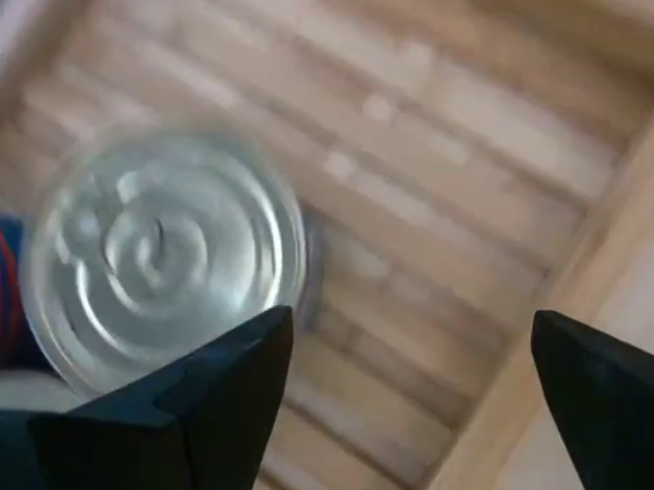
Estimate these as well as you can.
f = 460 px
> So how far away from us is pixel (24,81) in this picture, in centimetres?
19.2
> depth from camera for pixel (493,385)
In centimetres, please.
14.4
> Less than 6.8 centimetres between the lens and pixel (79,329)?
No.
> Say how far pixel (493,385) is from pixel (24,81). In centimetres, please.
21.3
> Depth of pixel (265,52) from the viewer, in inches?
6.9
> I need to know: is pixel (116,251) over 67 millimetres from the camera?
Yes.
